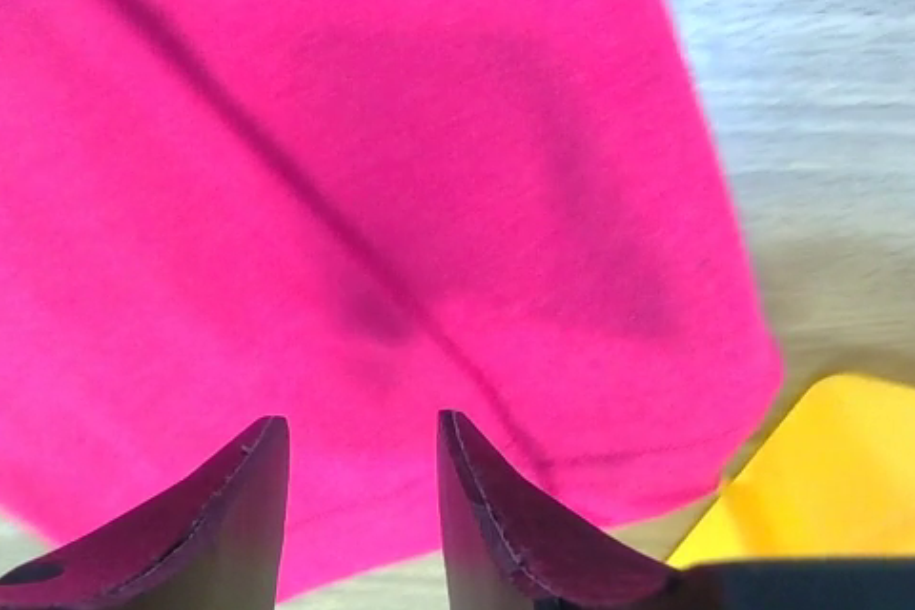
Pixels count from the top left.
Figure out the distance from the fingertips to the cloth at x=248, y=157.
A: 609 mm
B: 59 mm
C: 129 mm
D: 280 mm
B
